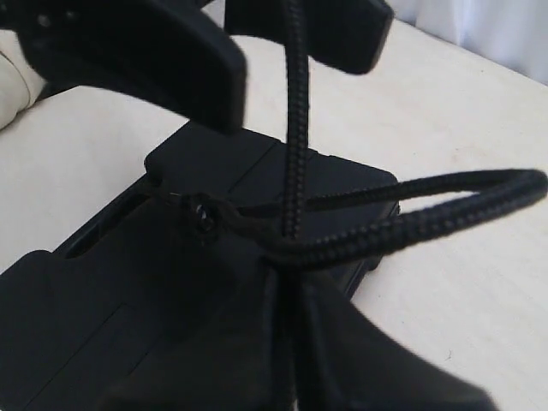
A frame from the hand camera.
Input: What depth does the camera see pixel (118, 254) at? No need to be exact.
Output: It's roughly 30 cm from the lens.
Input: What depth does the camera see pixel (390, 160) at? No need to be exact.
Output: It's roughly 42 cm from the lens.
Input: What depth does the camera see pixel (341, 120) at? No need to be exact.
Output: It's roughly 48 cm from the lens.
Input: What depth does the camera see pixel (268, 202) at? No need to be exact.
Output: It's roughly 32 cm from the lens.
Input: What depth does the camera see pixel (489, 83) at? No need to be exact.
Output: It's roughly 49 cm from the lens.
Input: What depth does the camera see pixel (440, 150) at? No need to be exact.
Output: It's roughly 42 cm from the lens.
